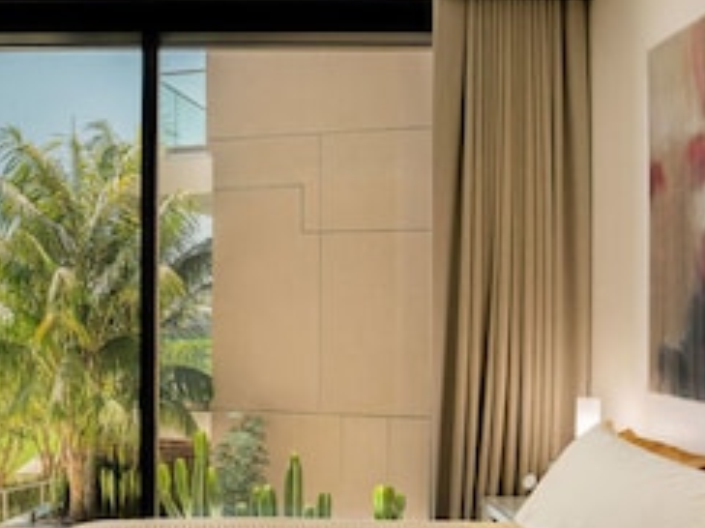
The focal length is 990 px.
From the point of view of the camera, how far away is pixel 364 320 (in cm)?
462

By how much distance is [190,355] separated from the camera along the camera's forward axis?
4588mm

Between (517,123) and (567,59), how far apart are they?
339 mm

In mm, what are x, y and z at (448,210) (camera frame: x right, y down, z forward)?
(385, -220, 4271)

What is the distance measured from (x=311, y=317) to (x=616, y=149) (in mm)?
1511

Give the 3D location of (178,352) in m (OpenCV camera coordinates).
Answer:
(-0.83, 0.42, 4.56)

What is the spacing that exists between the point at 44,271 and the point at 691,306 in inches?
113

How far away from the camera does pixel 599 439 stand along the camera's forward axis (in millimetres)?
3141

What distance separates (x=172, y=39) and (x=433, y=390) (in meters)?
1.88

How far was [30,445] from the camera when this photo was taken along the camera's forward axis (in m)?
4.50

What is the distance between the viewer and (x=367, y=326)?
4.62m

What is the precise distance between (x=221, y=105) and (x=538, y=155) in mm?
1450

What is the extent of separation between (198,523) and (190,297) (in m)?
1.82

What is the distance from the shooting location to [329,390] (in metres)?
4.63

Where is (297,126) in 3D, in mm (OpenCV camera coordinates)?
(-275, -641, 4678)

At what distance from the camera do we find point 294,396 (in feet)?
15.2

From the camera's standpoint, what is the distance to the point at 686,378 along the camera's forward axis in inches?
132

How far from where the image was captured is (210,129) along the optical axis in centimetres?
464
